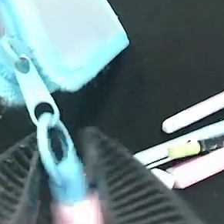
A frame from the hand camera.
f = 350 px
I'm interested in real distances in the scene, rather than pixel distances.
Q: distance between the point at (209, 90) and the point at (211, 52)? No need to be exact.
Approx. 4 centimeters.
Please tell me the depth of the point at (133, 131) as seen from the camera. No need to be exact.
Approx. 28 centimeters.
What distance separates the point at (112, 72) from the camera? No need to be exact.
Approx. 29 centimeters.
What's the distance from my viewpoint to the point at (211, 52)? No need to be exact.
Approx. 32 centimeters.
